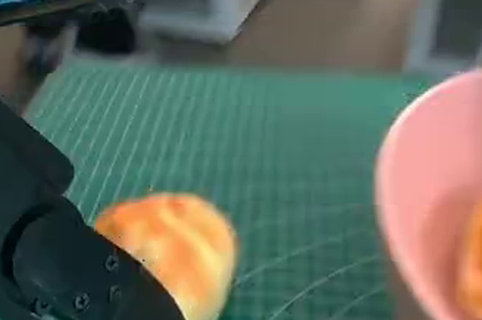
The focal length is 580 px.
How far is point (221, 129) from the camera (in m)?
0.391
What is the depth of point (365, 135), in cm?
37.9
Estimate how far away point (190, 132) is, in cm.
38.9
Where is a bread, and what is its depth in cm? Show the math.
Pixel: (177, 234)
Endpoints: (141, 198), (224, 303)
Size in pixels = sqrt((224 - 141)**2 + (303 - 198)**2) = 134 px
Real size ~ 6.0 cm
Depth = focal length * real size / size in pixels = 580 * 6.0 / 134 = 26.0 cm
